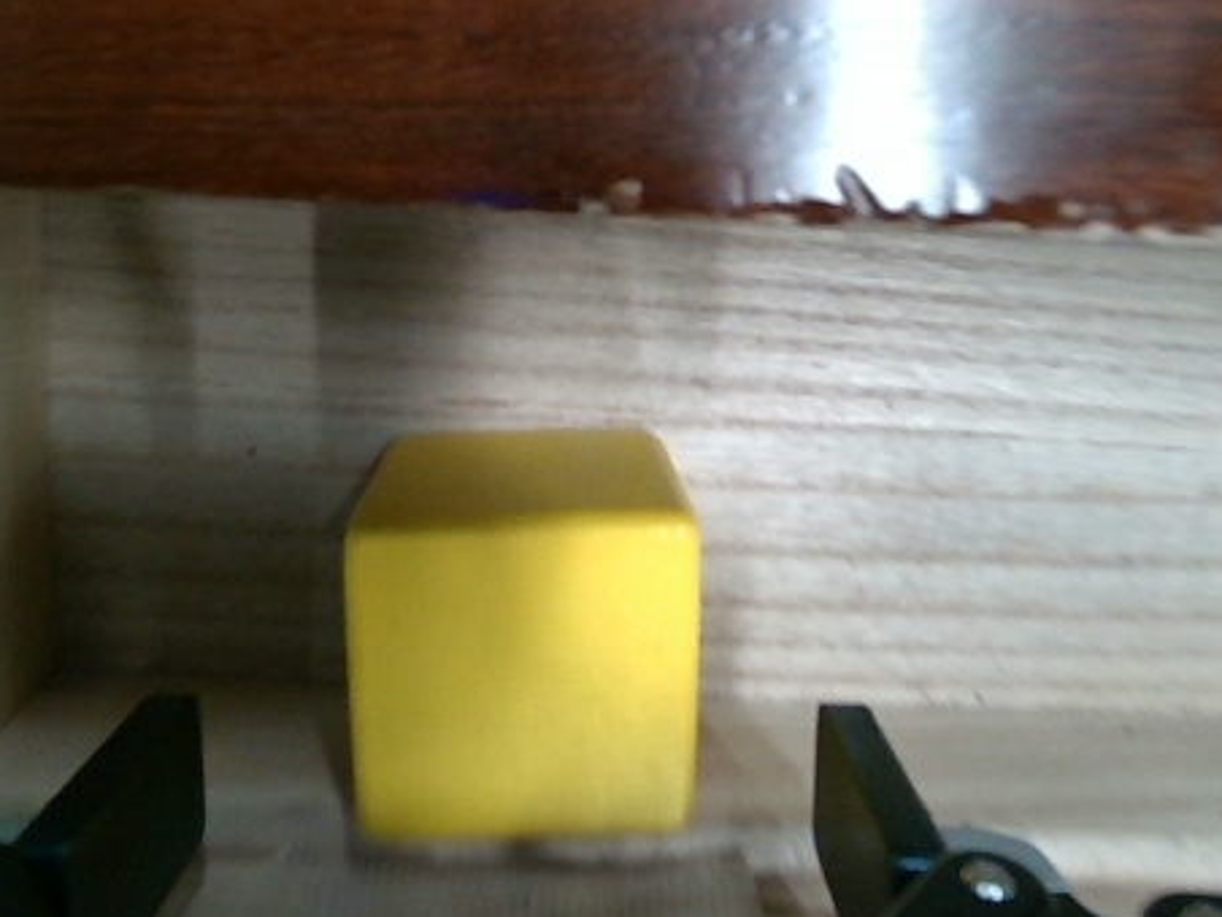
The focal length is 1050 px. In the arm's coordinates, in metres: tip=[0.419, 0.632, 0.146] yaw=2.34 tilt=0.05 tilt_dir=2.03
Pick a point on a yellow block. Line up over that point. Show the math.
Yellow block: pixel (523, 566)
Spot straight below the gripper: (519, 728)
Offset right in the image ≈ 0.001 m
Offset up in the image ≈ 0.033 m
Image right, in the arm's axes = (cos(yaw), sin(yaw)) = (cos(2.34), sin(2.34)) = (-0.696, 0.718)
Image up, in the arm's axes = (-sin(yaw), cos(yaw)) = (-0.718, -0.696)
Move = offset right × image right + offset up × image up = 0.001 × (-0.696, 0.718) + 0.033 × (-0.718, -0.696) = (-0.024, -0.022) m
Goal = tip + move = (0.419, 0.632) + (-0.024, -0.022) = (0.395, 0.610) m
Distance to move = √((-0.024)² + (-0.022)²) = 0.033 m
Lined up already (within 0.02 m)? 0.033 ≥ 0.02, so no
